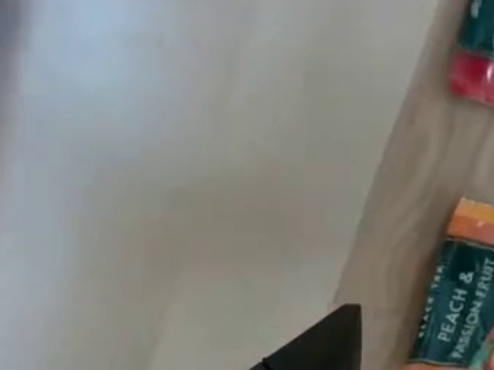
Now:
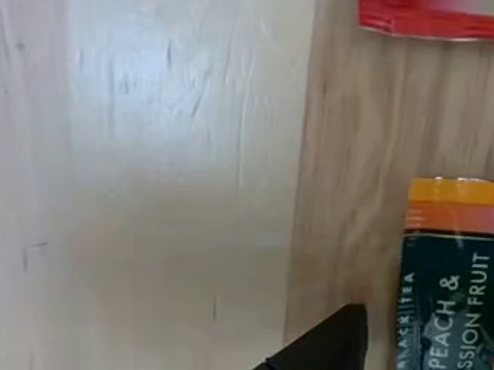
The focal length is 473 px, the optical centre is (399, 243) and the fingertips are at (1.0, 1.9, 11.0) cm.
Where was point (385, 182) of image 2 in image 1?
[433, 194]
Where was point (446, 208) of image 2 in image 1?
[476, 223]
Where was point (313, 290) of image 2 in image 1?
[364, 265]
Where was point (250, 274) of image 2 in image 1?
[327, 244]
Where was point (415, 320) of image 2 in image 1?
[437, 301]
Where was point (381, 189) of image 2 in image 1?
[429, 199]
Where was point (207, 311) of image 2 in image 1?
[290, 265]
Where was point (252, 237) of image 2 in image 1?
[335, 216]
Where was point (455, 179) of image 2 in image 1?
[486, 204]
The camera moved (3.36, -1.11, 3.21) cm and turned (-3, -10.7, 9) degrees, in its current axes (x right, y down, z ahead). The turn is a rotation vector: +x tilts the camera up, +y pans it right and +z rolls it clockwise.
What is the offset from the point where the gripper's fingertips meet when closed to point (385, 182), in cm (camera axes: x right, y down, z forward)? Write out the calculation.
Match in image 1: (433, 194)
Lens distortion: small
Corrected for the turn = (433, 194) rotated by (3, 10.7, -9) degrees = (514, 155)
Shift in x = 514 − 385 = 129 px
Pixels from centre = 514 − 399 = 115 px
Depth = (focal length × move right − pixels from centre × move ahead) / shift = (473 × 3.36 − 115 × 3.21) / 129 = (1589.28 − 369.15) / 129 = 1220.13 / 129 = 9.5 cm
Right of the camera = (x − centre x) × depth / focal length = (385 − 399) × 9.5 / 473 = -0.3 cm
Down from the camera = (y − centre y) × depth / focal length = (182 − 243) × 9.5 / 473 = -1.2 cm
Offset = (right, down, depth) − fingertips = (-0.3, -1.2, 9.5) − (1.0, 1.9, 11.0) = (-1.3, -3.1, -1.5) cm
Between the fingers? no
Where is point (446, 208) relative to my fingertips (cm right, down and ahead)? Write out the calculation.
Match in image 1: (476, 223)
Lens distortion: small
Corrected for the turn = (476, 223) rotated by (3, 10.7, -9) degrees = (564, 177)
Shift in x = 564 − 446 = 118 px
Pixels from centre = 564 − 399 = 165 px
Depth = (focal length × move right − pixels from centre × move ahead) / shift = (473 × 3.36 − 165 × 3.21) / 118 = (1589.28 − 529.65) / 118 = 1059.63 / 118 = 9.0 cm
Right of the camera = (x − centre x) × depth / focal length = (446 − 399) × 9.0 / 473 = 0.9 cm
Down from the camera = (y − centre y) × depth / focal length = (208 − 243) × 9.0 / 473 = -0.7 cm
Offset = (right, down, depth) − fingertips = (0.9, -0.7, 9.0) − (1.0, 1.9, 11.0) = (-0.1, -2.6, -2.0) cm
Between the fingers? no
